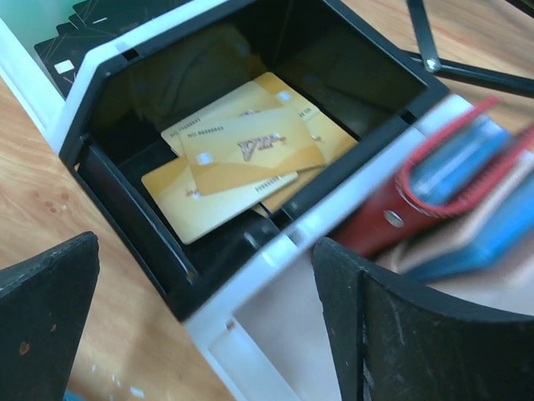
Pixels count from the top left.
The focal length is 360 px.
If the arm adds an item to the left end of the row formed by the dark red wallet and the gold-tan card @ (244,149), which one does it go next to, the dark red wallet or the gold-tan card @ (244,149)? The gold-tan card.
To drag a cursor across this photo from the gold-tan card @ (244,149) to the dark red wallet, which way would you move the mouse, right or left? Right.
Would the gold-tan card @ (244,149) have a bigger row number than the dark red wallet in an image array where row 0 is the top? No.
Which of the gold-tan card @ (244,149) or the dark red wallet sits with a smaller gap to the image's upper border? The gold-tan card.
